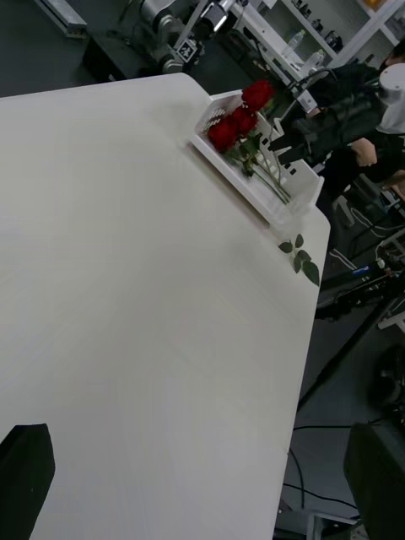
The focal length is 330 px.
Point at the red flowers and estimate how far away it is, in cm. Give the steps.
Pixel: (239, 119)
Opposite edges: (234, 109), (254, 126)
Apparent size = √((254 - 234)² + (126 - 109)²) = 26 px
Actual size ≈ 7.0 cm
Distance from the camera = focal length × actual size / apparent size = 330 × 7.0 / 26 = 88.8 cm
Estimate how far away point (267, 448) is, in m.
0.495
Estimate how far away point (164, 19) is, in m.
1.849
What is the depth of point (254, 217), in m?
0.857
